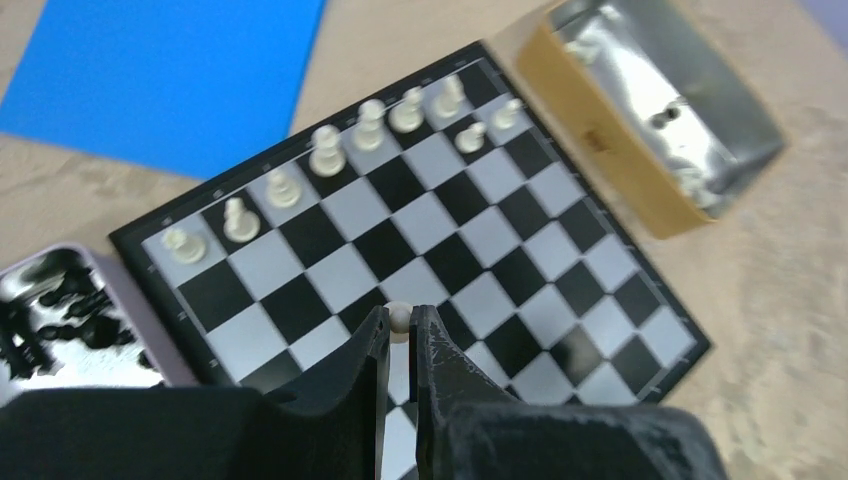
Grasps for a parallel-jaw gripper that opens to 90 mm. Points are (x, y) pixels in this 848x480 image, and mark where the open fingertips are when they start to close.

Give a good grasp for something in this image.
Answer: [[496, 102], [511, 135]]

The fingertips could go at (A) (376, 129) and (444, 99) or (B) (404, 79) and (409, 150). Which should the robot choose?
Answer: B

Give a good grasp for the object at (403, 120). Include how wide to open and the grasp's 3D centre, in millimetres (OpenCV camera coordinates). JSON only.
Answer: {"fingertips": [[385, 111], [429, 119]], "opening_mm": 30, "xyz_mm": [-15, -85, 285]}

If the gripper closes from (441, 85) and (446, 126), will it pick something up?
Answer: Yes

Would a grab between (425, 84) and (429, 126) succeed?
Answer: No

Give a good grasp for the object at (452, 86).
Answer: [[443, 69], [449, 144]]

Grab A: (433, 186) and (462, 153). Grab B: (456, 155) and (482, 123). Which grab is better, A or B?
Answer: B

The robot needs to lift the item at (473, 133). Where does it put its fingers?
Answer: [[456, 162], [482, 116]]

